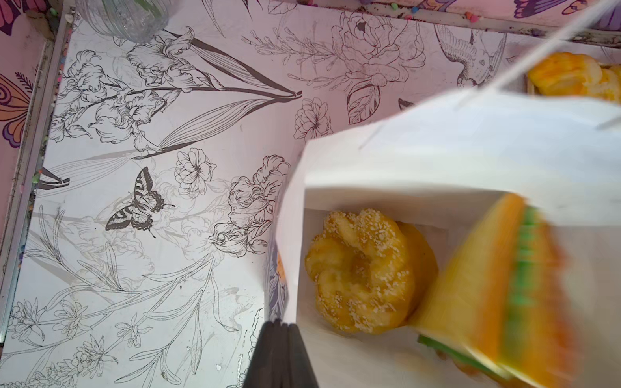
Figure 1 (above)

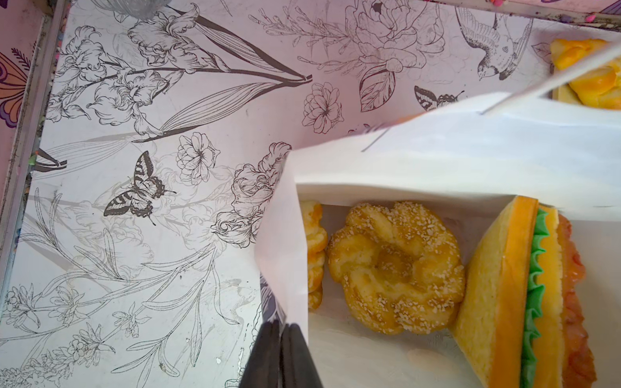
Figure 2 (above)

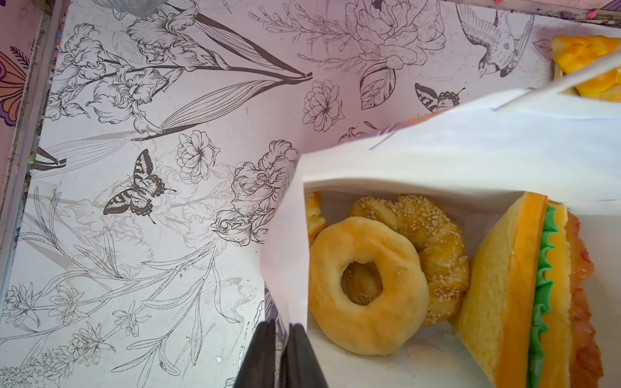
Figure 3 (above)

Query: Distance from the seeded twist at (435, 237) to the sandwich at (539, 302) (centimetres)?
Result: 5.9
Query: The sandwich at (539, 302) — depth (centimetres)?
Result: 16.6
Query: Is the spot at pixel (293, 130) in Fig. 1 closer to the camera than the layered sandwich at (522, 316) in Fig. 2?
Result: No
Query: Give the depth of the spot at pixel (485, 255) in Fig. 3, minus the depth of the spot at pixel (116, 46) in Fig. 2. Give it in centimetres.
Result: -12.5
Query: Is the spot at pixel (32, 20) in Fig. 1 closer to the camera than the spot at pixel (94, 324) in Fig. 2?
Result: No
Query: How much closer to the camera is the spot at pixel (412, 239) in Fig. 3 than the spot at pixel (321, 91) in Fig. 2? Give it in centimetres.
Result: 15.8
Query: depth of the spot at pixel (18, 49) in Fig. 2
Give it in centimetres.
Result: 32.9
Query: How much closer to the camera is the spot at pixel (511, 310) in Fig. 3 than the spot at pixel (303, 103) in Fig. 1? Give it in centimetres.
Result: 21.2
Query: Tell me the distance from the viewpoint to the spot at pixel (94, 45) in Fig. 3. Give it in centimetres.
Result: 31.9
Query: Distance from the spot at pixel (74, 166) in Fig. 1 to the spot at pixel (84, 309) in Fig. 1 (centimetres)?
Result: 17.5
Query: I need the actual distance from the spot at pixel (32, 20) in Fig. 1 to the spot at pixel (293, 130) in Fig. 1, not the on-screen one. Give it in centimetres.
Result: 42.2
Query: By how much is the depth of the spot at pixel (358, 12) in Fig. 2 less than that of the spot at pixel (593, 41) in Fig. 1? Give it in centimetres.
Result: 7.9
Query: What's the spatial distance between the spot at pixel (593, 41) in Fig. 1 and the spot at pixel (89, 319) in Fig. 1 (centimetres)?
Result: 81.2
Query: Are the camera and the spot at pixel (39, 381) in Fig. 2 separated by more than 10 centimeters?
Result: Yes
